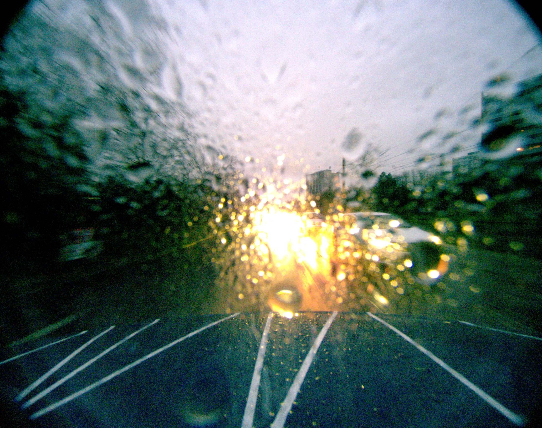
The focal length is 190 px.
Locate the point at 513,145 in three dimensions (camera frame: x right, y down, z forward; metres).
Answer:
(74.91, -21.86, 59.00)

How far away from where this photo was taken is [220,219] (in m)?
30.8

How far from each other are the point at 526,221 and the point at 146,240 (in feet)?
142

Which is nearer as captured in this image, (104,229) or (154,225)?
(104,229)

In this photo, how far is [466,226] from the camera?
17265 millimetres

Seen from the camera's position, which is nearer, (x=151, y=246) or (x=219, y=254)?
(x=219, y=254)

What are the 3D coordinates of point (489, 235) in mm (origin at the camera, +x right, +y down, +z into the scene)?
(13270, 1156, 11632)

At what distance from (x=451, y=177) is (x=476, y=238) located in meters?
46.8

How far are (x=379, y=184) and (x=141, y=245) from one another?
133 ft

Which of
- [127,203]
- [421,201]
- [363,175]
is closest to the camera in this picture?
[127,203]

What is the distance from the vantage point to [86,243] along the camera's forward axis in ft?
18.0

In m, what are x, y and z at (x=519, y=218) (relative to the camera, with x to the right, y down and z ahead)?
(36.12, 0.41, 27.78)

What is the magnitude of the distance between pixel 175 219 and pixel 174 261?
12975 mm

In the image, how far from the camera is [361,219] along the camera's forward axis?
23.5 ft

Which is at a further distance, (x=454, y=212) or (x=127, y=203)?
(x=454, y=212)

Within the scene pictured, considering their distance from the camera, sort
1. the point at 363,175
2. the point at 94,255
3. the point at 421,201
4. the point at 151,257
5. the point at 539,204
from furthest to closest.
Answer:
1. the point at 421,201
2. the point at 539,204
3. the point at 363,175
4. the point at 151,257
5. the point at 94,255

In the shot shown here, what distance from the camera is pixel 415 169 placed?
57.0 meters

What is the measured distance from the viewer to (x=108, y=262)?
21.4 ft

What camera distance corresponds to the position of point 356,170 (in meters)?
18.4

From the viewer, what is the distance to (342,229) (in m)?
6.76

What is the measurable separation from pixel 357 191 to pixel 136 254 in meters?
48.3

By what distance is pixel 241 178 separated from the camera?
29900 millimetres

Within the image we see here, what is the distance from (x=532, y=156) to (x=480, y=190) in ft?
169
